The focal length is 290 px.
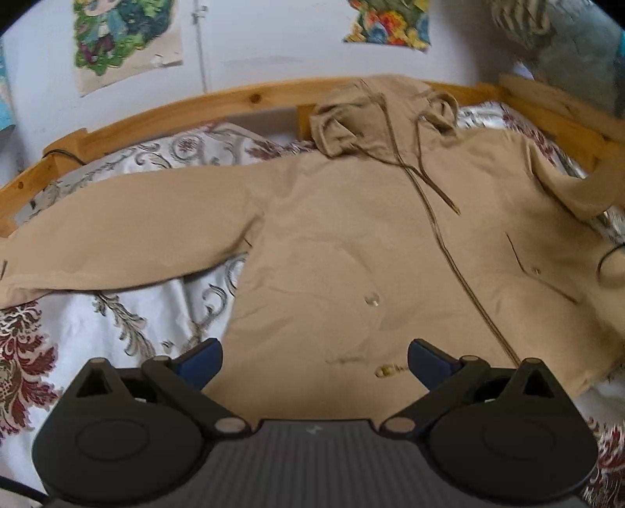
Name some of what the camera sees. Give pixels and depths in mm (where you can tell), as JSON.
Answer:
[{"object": "large tan hooded jacket", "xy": [352, 235], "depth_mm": 377}, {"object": "grey pillow", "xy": [578, 51]}]

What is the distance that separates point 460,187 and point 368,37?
1.399 ft

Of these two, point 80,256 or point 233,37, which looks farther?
point 233,37

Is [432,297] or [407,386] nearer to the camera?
[407,386]

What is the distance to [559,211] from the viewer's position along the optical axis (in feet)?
1.159

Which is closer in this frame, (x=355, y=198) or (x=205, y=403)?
(x=205, y=403)

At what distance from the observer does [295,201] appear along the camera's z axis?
0.428 meters

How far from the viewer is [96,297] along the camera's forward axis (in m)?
0.263

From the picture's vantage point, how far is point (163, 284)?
301mm

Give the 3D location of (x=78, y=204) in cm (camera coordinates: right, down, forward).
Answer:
(-35.3, -9.8, 31.4)

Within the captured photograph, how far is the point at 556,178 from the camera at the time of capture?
1.129 feet

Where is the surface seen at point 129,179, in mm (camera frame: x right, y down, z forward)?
(-285, -138, 360)

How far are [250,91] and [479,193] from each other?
47.7cm

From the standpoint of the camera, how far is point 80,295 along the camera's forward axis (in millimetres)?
253

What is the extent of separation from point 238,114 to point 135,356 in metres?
0.495

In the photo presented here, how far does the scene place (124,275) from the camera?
0.944 feet

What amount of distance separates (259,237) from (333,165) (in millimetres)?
205

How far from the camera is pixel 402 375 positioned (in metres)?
0.239
